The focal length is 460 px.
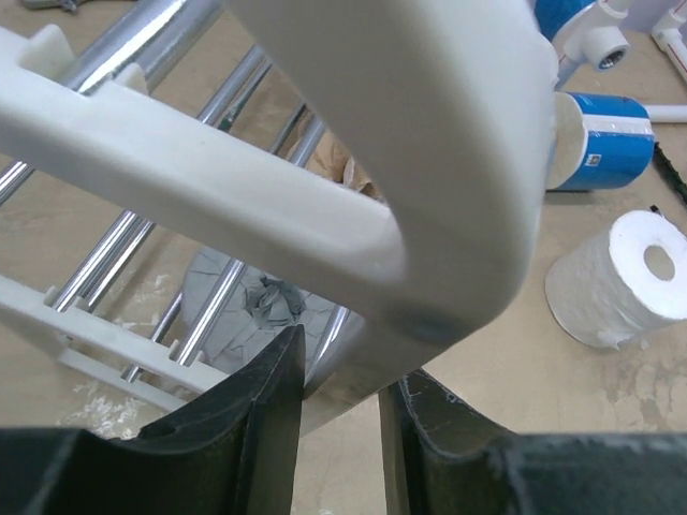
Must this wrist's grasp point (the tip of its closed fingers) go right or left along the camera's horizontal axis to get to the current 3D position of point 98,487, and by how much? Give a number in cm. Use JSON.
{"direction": "left", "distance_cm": 2.0}

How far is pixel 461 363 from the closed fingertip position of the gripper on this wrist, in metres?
0.326

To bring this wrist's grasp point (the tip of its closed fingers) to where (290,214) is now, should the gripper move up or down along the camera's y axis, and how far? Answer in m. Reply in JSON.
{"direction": "up", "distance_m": 0.032}

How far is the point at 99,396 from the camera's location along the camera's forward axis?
1.199ft

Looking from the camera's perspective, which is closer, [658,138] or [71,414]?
[71,414]

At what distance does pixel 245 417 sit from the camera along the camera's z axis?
0.080 meters

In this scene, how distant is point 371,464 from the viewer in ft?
1.271

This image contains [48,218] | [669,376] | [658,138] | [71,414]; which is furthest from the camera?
[658,138]

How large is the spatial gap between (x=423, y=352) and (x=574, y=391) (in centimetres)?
44.6

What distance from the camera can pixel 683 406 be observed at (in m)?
0.477

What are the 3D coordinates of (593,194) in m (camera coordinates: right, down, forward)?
(0.323, -0.081, 0.582)

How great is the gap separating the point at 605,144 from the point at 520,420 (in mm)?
302

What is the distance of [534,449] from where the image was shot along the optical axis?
3.2 cm

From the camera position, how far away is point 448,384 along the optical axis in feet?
1.412

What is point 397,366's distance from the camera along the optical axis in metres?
0.095

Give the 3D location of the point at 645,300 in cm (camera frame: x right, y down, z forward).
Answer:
(26.9, 3.9, 39.6)

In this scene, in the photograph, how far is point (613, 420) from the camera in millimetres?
452

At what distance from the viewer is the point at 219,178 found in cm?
7.1

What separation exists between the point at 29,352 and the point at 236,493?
0.379m

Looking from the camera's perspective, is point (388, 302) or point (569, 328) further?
point (569, 328)

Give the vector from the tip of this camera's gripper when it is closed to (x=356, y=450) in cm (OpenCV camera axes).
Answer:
(1.2, 13.8, 24.1)

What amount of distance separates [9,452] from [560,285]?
20.05 inches

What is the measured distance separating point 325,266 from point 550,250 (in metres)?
0.516

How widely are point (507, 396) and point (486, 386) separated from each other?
22 mm

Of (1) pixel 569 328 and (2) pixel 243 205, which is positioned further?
(1) pixel 569 328

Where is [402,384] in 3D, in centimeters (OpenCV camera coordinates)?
(1.2, 2.7, 9.7)

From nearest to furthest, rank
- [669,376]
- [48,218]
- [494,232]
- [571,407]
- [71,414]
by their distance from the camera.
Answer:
1. [494,232]
2. [71,414]
3. [48,218]
4. [571,407]
5. [669,376]
